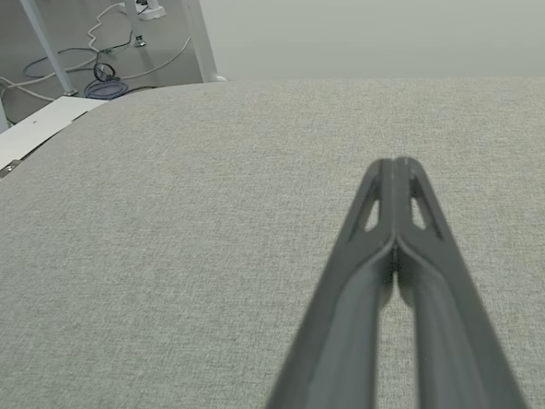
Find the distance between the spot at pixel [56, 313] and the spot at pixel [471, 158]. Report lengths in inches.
11.0 inches
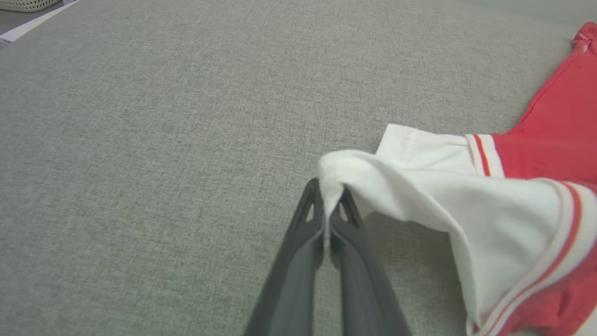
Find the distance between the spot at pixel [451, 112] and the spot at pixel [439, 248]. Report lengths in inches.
4.1 inches
